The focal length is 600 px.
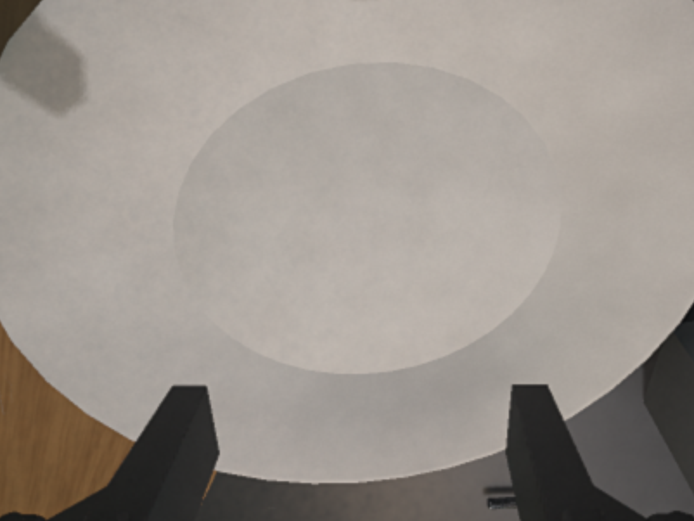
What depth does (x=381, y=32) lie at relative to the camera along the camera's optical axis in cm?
14.6

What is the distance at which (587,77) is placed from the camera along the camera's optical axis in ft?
0.500

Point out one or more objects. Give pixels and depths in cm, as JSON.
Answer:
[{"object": "plate", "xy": [353, 165], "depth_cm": 17.4}]

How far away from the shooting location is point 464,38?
148mm

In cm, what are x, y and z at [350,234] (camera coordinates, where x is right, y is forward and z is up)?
(0.1, 19.0, 0.8)

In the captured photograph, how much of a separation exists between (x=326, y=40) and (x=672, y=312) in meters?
0.146

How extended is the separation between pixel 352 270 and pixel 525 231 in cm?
5.9

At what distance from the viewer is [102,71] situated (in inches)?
5.51

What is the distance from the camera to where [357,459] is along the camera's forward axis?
0.244 metres

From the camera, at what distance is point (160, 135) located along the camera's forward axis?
160 mm

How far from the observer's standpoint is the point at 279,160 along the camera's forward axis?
0.171m

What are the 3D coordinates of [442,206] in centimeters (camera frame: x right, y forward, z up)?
(3.0, 18.5, 1.7)

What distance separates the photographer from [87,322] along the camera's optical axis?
0.190m

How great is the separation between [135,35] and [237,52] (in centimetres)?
2.3
